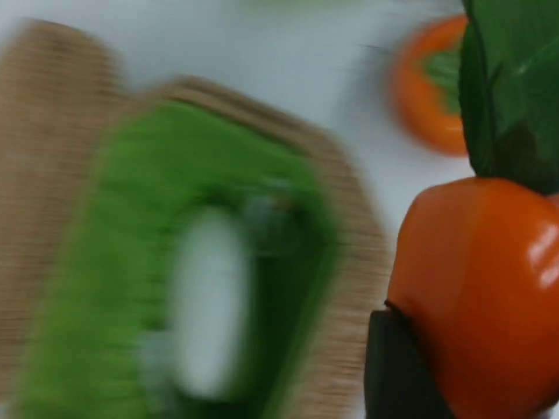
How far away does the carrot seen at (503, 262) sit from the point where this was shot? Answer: 9.1 cm from the camera.
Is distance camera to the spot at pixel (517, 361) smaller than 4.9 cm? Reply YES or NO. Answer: NO.
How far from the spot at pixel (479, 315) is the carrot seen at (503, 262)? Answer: Roughly 1.1 cm.
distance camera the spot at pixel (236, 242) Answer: Looks like 35.5 cm.
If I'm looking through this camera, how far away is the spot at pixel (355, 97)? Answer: The camera is 39.2 cm from the spot at pixel (355, 97).
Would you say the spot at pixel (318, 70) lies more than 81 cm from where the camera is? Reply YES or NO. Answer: NO.
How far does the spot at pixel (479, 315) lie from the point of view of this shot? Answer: Around 9.4 cm.
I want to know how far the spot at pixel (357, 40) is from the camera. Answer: 39.8 cm from the camera.
